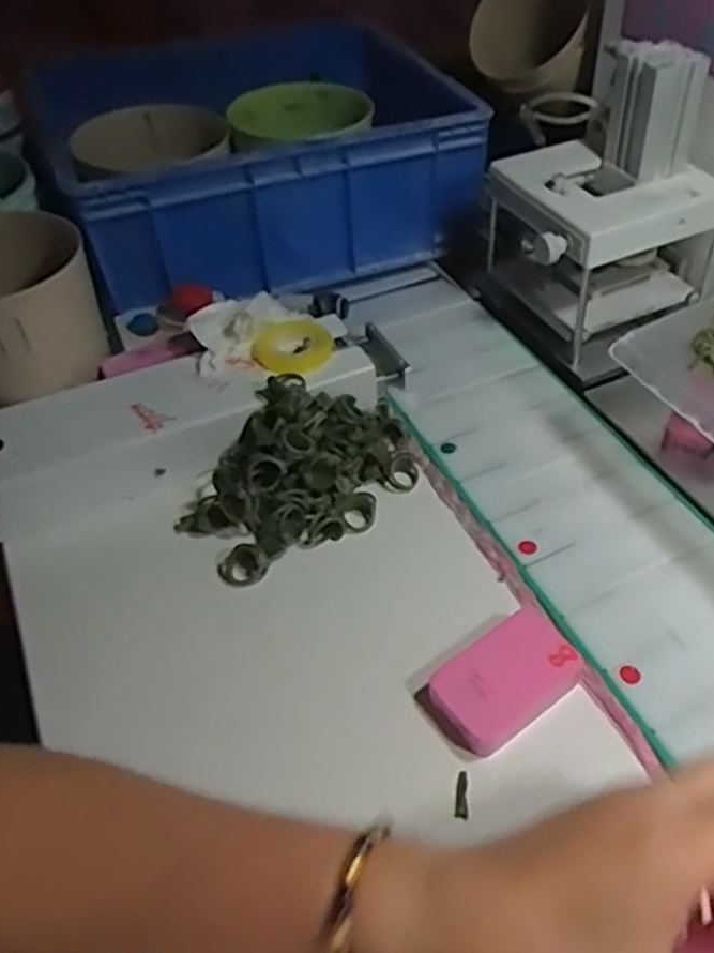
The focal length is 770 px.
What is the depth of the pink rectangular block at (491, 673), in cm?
39.2
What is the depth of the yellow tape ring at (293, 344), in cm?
52.5
